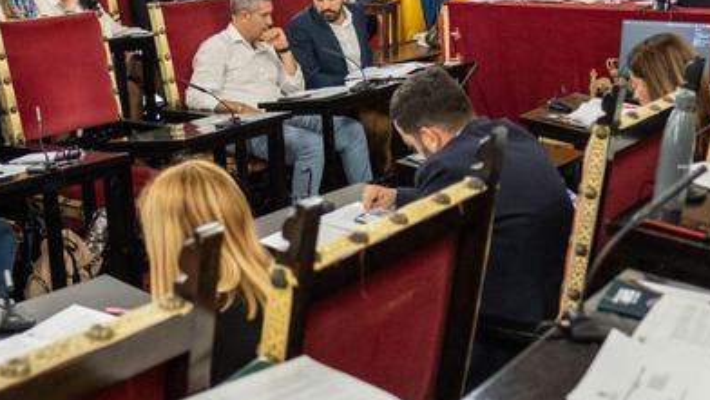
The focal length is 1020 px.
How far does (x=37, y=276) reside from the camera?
11.6 feet

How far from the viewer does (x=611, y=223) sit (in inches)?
86.8

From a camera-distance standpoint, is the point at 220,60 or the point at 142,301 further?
the point at 220,60

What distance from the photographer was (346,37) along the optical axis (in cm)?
495

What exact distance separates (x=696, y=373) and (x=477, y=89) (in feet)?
14.2

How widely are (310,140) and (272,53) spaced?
43 cm

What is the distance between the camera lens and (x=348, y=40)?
16.3ft

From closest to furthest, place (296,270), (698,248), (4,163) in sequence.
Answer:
(296,270) < (698,248) < (4,163)

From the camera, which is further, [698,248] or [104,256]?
[104,256]

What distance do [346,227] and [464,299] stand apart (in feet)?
2.34

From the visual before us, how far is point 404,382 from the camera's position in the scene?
1.68m

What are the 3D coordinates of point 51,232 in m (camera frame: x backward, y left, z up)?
(-3.35, 0.95, -0.11)

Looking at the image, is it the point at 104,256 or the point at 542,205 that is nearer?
the point at 542,205

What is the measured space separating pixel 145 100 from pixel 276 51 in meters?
0.85

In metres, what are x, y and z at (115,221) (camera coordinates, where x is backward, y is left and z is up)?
(-3.62, 0.82, -0.08)

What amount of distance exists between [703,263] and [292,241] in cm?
105

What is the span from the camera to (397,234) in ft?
4.87

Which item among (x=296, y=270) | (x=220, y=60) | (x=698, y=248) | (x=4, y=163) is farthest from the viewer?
(x=220, y=60)

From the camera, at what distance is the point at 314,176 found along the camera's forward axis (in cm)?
445

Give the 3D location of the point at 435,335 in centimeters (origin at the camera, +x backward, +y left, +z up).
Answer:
(-172, -14, -23)

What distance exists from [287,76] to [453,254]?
3059mm

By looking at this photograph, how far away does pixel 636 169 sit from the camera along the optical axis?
2333 mm

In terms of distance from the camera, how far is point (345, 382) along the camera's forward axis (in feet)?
4.31
